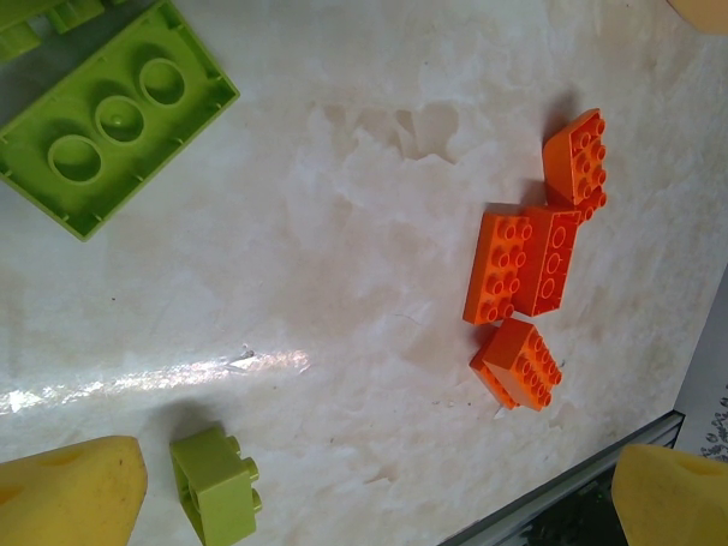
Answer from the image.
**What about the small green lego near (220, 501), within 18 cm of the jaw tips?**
yes

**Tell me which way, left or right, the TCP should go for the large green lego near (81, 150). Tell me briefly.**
To grasp the large green lego near (81, 150), the jaws have to slide left.

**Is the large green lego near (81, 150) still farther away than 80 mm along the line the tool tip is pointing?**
no

